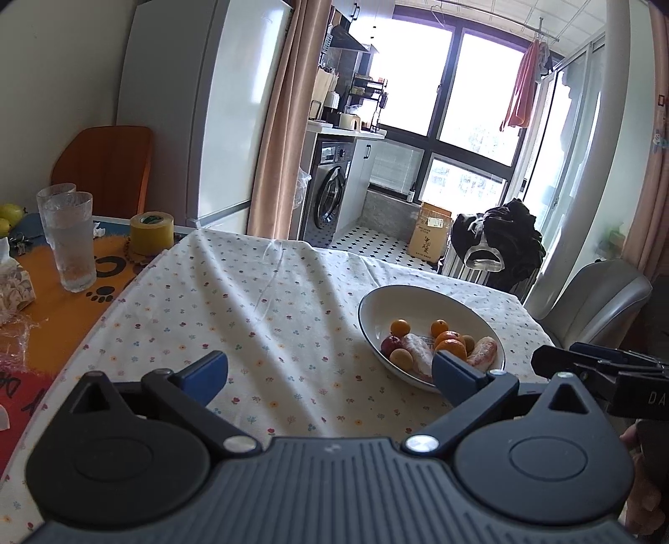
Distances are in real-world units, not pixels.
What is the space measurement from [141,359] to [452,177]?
9.608ft

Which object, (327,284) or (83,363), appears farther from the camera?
(327,284)

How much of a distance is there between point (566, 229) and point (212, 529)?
1.51 meters

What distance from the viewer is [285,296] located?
0.44m

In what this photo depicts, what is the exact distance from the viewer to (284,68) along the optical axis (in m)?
1.01

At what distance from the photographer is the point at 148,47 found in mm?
750

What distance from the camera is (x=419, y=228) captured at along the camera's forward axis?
2.53m

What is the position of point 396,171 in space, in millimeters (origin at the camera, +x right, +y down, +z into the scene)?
(630, -1032, 2836)

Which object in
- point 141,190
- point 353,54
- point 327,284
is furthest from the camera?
point 353,54

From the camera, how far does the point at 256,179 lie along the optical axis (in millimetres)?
1204

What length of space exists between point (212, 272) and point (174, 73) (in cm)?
82.9

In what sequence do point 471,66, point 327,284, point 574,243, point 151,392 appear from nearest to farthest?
point 151,392 → point 327,284 → point 574,243 → point 471,66

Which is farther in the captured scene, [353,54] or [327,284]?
[353,54]

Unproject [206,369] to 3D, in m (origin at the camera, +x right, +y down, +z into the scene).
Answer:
(-0.049, 0.036, 0.112)

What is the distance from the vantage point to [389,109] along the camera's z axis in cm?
261.6

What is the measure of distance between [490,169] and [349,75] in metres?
1.56

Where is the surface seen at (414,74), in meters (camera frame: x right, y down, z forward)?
(0.783, -1.909, 2.381)

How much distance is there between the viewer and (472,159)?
246.3 cm

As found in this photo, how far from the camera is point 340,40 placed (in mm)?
1723

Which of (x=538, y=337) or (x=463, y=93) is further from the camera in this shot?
(x=463, y=93)

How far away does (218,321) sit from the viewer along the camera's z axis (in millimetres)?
357

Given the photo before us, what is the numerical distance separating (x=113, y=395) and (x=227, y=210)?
44.87 inches

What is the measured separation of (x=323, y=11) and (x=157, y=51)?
69.6cm
